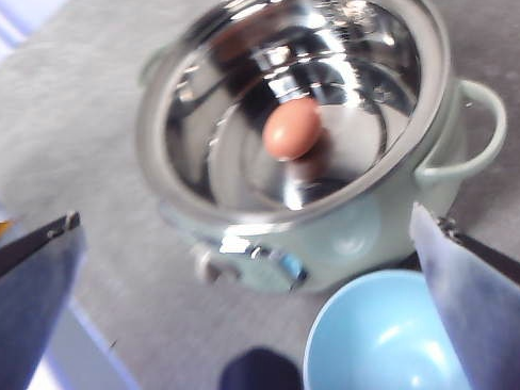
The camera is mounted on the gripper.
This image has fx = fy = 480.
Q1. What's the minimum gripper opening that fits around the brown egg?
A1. 4.8 cm

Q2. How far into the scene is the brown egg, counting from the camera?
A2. 38.2 cm

